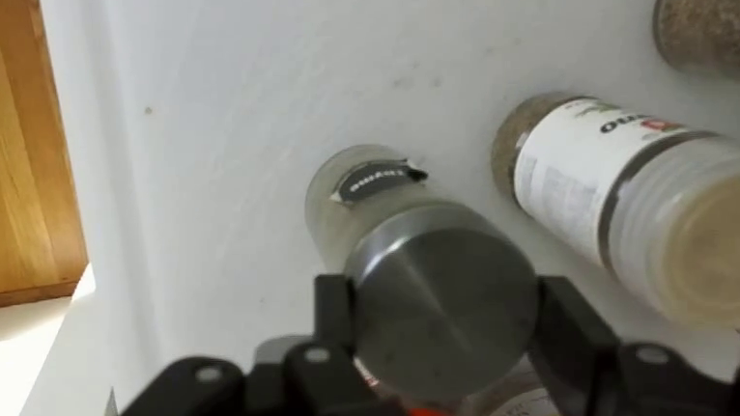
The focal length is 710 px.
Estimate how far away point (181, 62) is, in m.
0.24
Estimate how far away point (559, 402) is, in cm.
14.8
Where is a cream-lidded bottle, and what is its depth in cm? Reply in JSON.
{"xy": [719, 232], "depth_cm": 16.3}
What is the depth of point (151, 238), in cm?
25.7
